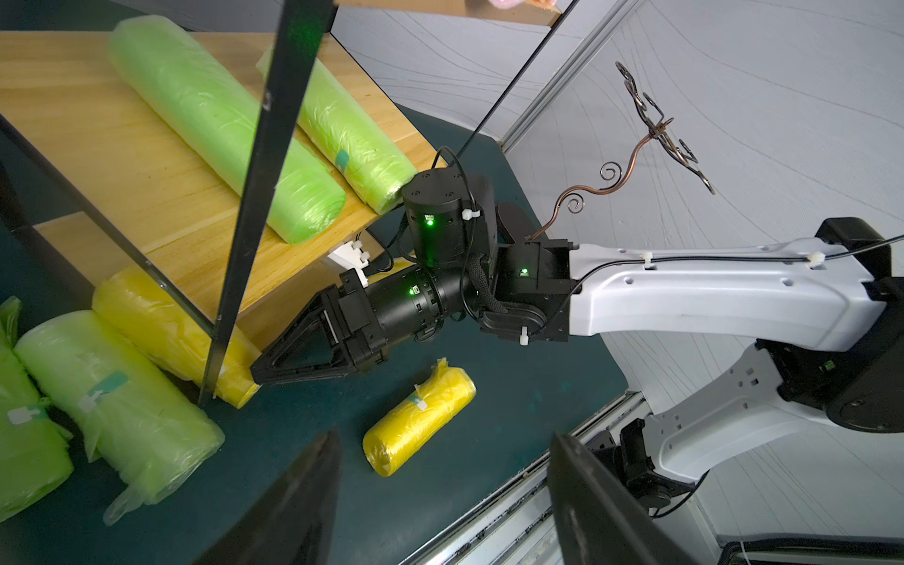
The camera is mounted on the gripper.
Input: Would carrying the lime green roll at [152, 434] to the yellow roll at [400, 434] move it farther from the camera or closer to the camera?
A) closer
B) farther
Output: B) farther
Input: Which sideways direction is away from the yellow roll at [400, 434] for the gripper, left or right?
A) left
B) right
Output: B) right
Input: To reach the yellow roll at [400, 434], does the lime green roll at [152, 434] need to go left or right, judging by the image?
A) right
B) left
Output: A) right
